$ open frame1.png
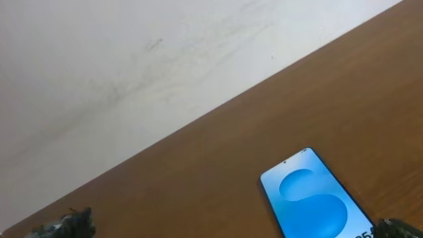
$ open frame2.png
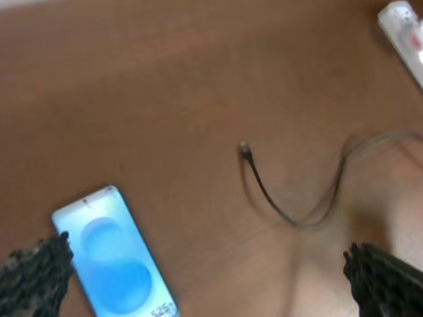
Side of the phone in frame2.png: left.
